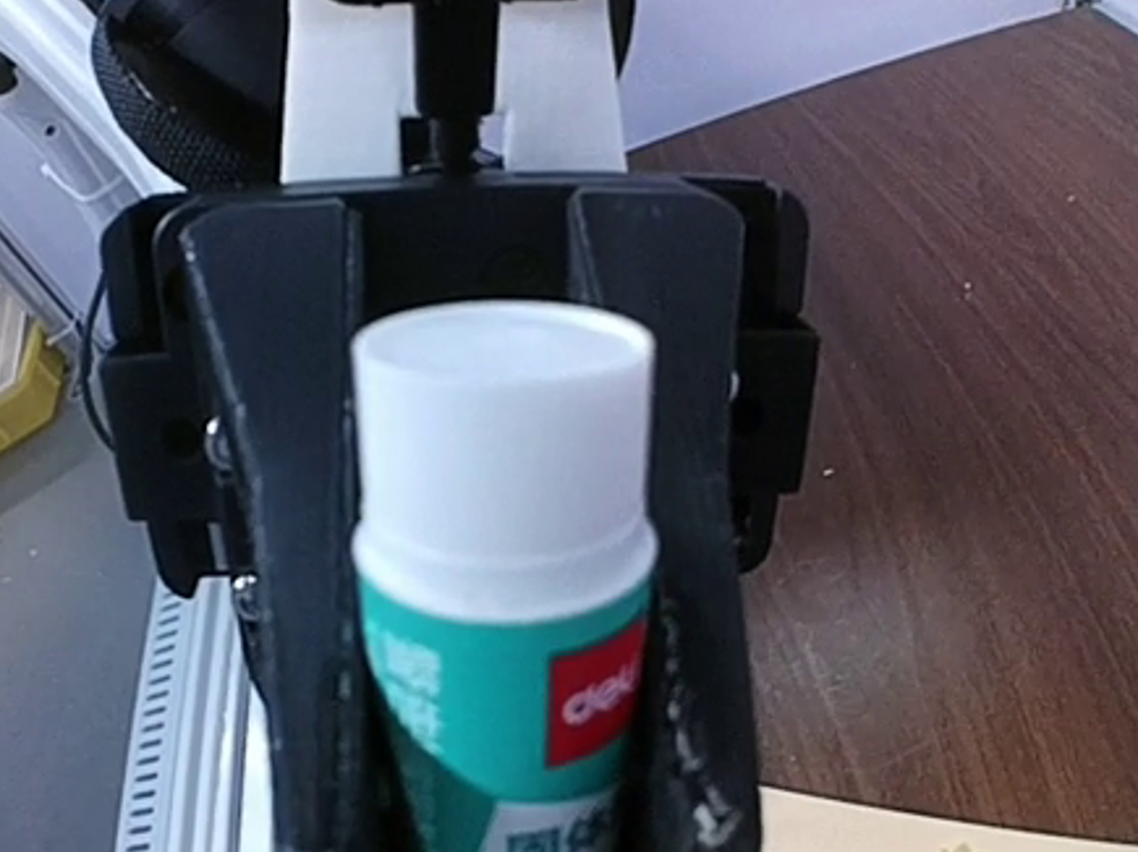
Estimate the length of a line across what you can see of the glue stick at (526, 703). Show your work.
True span ≈ 1.6 cm
Endpoints: (383, 703), (634, 703)
Span in pixels = 634 − 383 = 251 px
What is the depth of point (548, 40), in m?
0.12
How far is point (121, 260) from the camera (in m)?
0.11
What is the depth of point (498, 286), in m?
0.11
